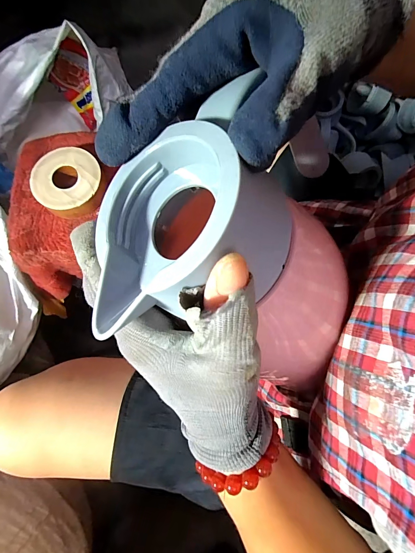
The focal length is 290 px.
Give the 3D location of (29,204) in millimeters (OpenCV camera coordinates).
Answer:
(-270, -109, 436)

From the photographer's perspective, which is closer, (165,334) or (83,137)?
(165,334)

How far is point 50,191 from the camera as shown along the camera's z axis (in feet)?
1.335

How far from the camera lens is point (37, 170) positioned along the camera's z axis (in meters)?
0.413

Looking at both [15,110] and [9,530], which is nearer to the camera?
[9,530]

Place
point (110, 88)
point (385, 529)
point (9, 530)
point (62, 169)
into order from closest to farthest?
point (385, 529) < point (9, 530) < point (62, 169) < point (110, 88)

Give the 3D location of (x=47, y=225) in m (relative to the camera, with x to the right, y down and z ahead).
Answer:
(-0.237, -0.077, 0.426)

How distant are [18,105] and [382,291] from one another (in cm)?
78.7

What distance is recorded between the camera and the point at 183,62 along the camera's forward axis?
0.127 meters

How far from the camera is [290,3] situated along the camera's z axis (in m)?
0.123

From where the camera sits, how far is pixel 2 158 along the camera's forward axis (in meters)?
0.706

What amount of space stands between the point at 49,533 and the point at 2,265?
1.220 ft

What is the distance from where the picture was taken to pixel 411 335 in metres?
0.143

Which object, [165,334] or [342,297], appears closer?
[165,334]

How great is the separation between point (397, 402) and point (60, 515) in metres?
0.464

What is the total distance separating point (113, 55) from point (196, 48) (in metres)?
1.111

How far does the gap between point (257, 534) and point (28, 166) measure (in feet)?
1.754

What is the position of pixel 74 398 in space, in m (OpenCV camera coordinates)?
(-0.141, 0.129, 0.303)

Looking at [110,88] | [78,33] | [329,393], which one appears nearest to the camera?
[329,393]

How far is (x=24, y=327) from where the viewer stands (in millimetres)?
470

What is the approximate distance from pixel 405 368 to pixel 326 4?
17.6cm

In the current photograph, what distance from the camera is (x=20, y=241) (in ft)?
1.373

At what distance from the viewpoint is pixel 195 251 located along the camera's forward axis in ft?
0.366
